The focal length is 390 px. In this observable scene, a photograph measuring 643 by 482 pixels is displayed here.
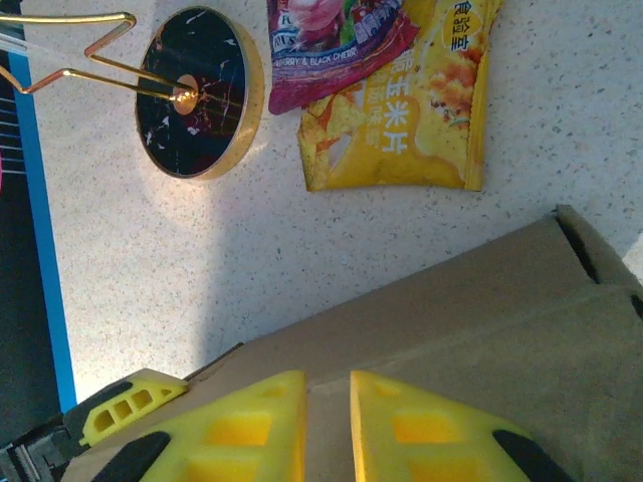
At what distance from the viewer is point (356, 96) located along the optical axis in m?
0.272

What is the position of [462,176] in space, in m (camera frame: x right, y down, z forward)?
(0.085, -0.042, 0.240)

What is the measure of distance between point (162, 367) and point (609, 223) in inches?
17.17

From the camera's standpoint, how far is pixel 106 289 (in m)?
0.490

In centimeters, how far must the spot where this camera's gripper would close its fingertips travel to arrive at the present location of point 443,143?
19.1

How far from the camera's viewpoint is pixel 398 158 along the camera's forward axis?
25.6cm

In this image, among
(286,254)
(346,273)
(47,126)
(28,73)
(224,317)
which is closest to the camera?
(346,273)

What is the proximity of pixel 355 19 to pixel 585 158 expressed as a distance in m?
0.161

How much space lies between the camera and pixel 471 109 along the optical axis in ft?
0.756

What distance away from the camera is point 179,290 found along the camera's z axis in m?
0.418

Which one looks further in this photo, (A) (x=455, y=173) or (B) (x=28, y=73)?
(B) (x=28, y=73)

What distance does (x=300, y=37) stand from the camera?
27.6cm

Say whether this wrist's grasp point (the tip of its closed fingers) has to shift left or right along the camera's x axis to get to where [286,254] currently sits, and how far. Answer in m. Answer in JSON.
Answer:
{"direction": "left", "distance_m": 0.033}

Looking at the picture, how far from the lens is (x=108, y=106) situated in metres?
0.463

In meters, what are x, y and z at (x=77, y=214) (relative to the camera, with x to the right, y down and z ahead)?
(-0.323, -0.040, 0.514)

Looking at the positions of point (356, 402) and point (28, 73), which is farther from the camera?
point (28, 73)

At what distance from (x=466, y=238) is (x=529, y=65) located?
0.112 meters

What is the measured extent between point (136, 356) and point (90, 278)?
0.126 meters

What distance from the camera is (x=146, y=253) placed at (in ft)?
1.455

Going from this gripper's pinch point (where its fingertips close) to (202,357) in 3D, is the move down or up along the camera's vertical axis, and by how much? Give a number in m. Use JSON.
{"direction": "down", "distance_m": 0.083}

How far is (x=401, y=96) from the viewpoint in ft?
0.823

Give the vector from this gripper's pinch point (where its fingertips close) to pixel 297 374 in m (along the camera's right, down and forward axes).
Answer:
(-0.007, -0.006, -0.005)

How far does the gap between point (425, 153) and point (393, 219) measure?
2.33 inches

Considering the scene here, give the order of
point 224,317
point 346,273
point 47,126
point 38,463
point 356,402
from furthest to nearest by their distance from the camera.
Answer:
1. point 47,126
2. point 224,317
3. point 346,273
4. point 38,463
5. point 356,402

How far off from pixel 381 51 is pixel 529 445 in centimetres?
24.8

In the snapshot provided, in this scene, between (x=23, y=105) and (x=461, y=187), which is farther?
(x=23, y=105)

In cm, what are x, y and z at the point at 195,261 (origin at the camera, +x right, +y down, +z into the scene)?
(-13.0, 1.7, 40.2)
